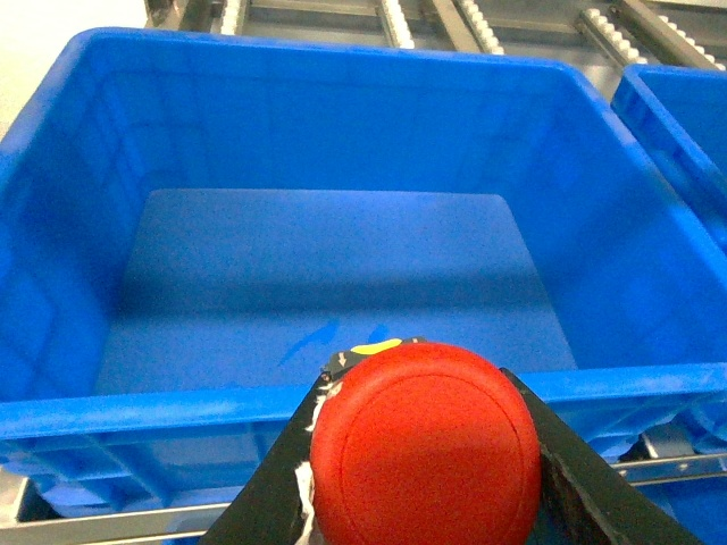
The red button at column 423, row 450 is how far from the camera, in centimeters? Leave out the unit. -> 6.8
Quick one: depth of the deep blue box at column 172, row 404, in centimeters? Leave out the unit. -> 18.1
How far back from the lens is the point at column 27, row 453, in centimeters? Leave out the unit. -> 19.3
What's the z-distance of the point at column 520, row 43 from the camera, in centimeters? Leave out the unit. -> 97.9
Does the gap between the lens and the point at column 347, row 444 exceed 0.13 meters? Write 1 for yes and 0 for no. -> 0
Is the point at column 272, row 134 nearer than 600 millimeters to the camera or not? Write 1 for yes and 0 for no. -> 1
